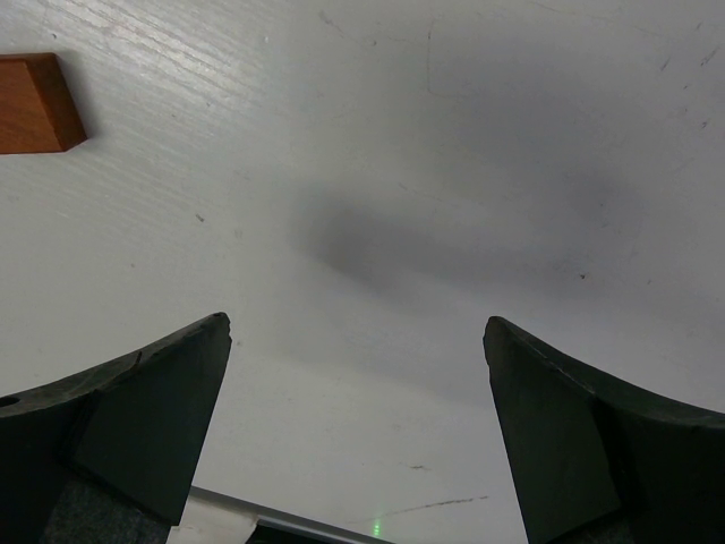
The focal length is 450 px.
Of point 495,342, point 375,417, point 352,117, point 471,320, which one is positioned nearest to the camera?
point 495,342

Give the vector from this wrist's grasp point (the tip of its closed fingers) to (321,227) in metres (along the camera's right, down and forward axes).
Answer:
(-0.015, -0.036, 0.033)

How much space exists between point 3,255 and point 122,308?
53 millimetres

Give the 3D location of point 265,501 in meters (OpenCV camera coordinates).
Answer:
(-0.072, 0.157, 0.299)

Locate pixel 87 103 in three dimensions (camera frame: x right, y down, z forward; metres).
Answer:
(-0.101, -0.059, 0.157)

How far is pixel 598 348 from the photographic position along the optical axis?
21.6cm

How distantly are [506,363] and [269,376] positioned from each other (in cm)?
14.3

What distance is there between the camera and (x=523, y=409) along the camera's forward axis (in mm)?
110

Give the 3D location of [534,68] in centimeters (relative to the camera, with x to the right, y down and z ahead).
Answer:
(5.4, -6.7, 14.8)

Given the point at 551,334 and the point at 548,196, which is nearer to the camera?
the point at 548,196

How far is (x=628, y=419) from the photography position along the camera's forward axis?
6.5 centimetres

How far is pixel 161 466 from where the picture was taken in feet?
0.339

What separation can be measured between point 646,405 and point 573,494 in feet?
0.072

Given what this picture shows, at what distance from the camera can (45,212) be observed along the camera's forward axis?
0.181 meters

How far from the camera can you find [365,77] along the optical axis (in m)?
0.151

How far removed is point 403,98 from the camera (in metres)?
0.154

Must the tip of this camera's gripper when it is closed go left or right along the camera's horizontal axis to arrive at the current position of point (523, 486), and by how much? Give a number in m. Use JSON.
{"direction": "right", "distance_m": 0.043}

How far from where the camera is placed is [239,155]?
0.546 ft

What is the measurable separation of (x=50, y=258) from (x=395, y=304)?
0.505 feet

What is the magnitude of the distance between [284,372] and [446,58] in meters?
0.164

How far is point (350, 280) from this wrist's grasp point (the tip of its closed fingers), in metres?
0.049

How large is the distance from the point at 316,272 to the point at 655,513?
0.151 m

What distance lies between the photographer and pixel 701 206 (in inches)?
6.85

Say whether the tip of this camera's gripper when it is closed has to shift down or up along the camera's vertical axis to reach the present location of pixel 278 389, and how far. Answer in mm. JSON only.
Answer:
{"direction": "down", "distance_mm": 45}

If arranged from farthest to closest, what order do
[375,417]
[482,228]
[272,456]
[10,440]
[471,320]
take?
[272,456] → [375,417] → [471,320] → [482,228] → [10,440]

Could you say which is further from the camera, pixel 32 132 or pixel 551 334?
pixel 551 334

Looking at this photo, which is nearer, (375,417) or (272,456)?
(375,417)
